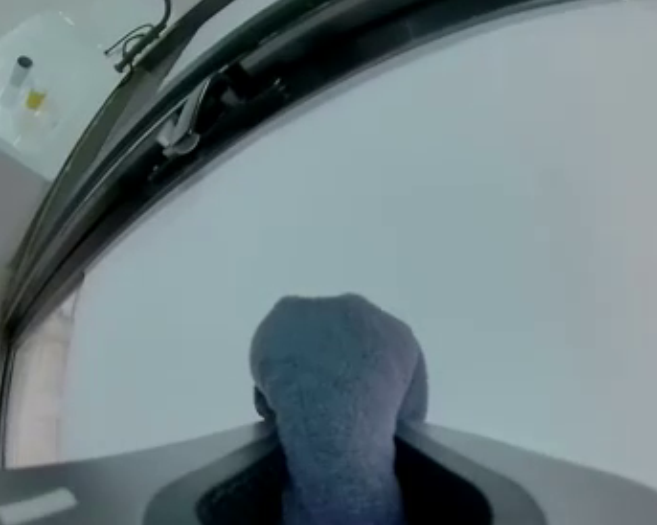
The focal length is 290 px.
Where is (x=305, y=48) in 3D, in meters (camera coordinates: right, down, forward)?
(-0.025, -0.210, 0.251)

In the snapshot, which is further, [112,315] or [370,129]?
[112,315]

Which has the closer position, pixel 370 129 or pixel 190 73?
pixel 370 129

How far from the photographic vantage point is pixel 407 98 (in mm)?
184

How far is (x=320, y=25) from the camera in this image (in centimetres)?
24.1

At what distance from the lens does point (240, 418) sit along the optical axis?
149 mm

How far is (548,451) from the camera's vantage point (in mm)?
74

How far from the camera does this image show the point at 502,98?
144 mm

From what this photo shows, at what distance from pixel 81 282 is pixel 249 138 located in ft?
1.207

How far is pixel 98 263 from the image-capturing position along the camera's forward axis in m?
0.370

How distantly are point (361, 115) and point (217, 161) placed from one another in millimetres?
161

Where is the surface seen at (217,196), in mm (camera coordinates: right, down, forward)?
(-103, -61, 259)

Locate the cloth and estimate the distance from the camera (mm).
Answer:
[336, 428], 75 mm

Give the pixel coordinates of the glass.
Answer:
[602,219]

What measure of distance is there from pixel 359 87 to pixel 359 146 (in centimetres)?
7.2

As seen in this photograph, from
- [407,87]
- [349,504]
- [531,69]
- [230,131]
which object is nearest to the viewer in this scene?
[349,504]

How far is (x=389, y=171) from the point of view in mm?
165

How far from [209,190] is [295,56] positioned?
15.8 centimetres

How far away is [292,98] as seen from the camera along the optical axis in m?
0.247
